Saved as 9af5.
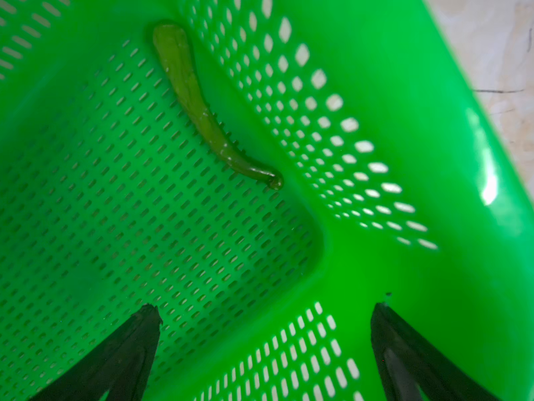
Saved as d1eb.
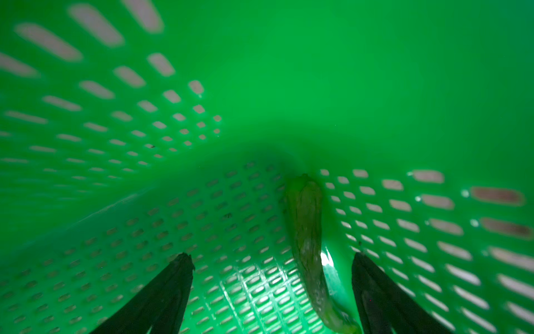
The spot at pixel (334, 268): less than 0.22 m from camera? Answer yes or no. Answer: yes
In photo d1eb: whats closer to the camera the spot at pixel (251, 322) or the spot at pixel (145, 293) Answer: the spot at pixel (145, 293)
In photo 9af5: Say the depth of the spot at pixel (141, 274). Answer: 0.153 m
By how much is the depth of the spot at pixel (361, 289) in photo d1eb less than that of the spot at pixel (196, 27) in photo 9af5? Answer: 0.025 m
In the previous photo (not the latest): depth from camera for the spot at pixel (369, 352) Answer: 0.111 m
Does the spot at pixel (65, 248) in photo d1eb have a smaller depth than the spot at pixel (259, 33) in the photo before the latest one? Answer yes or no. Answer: no
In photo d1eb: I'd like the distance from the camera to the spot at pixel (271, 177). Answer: 0.111 m
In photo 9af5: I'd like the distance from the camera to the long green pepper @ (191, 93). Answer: 0.119 m
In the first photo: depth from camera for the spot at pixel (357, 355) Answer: 0.115 m
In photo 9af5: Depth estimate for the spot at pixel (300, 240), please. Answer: 0.152 m
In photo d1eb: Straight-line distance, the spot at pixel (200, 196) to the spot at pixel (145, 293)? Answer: 0.048 m
